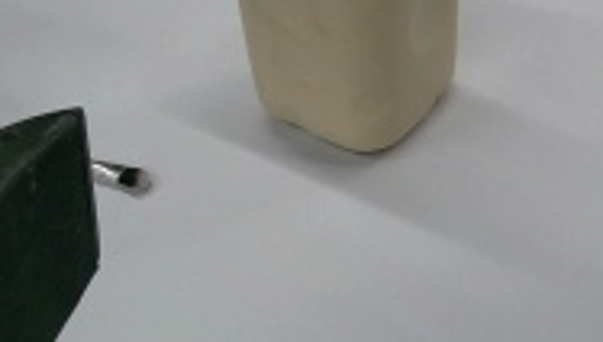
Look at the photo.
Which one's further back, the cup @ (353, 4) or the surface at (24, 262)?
the cup @ (353, 4)
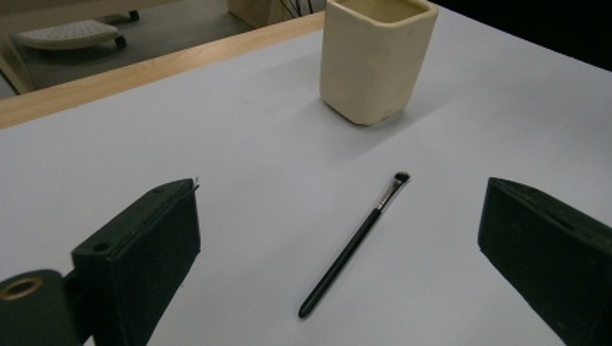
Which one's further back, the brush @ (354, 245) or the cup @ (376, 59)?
the cup
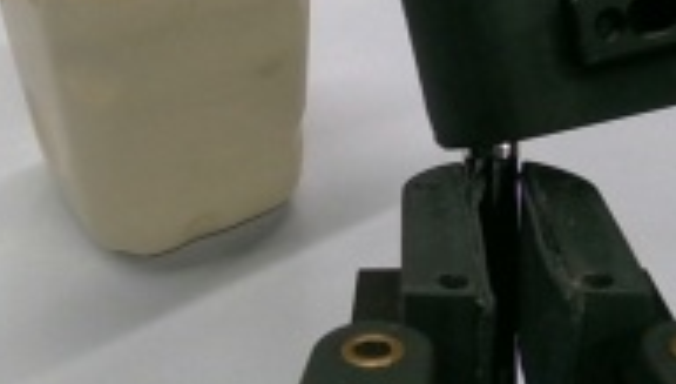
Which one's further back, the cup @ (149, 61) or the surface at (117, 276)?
the surface at (117, 276)
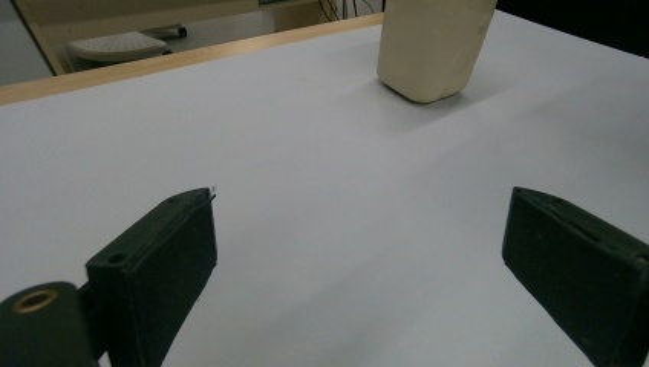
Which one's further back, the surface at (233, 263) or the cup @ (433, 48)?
the cup @ (433, 48)
